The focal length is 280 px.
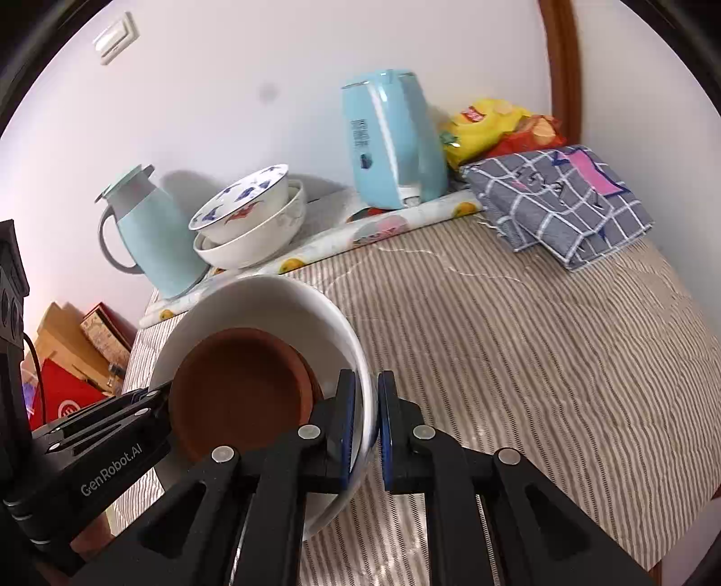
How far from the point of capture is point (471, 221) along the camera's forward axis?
0.35 meters

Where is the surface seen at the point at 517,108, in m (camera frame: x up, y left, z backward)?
(0.328, -0.250, -0.317)

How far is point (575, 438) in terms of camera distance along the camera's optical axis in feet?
0.54

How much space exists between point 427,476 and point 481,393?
175 millimetres

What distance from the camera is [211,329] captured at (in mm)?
135

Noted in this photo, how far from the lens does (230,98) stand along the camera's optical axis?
0.32 meters

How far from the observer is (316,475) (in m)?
0.06

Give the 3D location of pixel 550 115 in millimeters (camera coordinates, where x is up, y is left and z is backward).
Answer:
(441, -423, -414)

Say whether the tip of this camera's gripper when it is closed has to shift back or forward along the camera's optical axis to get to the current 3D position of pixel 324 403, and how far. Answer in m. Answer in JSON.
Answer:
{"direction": "back", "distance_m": 0.032}

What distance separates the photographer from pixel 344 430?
81 mm

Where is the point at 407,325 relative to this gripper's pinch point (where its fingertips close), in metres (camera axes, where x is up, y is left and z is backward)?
(0.018, -0.040, -0.149)

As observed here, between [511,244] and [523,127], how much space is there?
22.3 centimetres

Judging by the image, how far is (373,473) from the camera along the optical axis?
0.646ft

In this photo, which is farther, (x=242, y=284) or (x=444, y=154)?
(x=444, y=154)

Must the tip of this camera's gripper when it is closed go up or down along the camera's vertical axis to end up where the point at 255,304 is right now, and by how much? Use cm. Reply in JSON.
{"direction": "up", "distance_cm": 3.8}

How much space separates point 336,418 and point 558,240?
0.28 metres

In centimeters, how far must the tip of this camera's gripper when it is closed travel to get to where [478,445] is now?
13.1

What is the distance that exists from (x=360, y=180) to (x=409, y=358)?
0.898 feet

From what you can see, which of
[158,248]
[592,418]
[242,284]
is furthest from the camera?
[158,248]

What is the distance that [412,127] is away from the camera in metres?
0.26

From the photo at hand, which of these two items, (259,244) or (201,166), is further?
(201,166)

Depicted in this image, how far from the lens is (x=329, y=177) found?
479 mm

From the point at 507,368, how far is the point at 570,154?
352mm

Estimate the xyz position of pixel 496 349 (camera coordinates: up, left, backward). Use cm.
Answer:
(-3.9, -12.2, -23.6)

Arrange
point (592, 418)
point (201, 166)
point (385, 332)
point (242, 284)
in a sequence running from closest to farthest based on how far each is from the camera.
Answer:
point (242, 284) → point (592, 418) → point (385, 332) → point (201, 166)

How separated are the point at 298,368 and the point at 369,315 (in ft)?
0.61
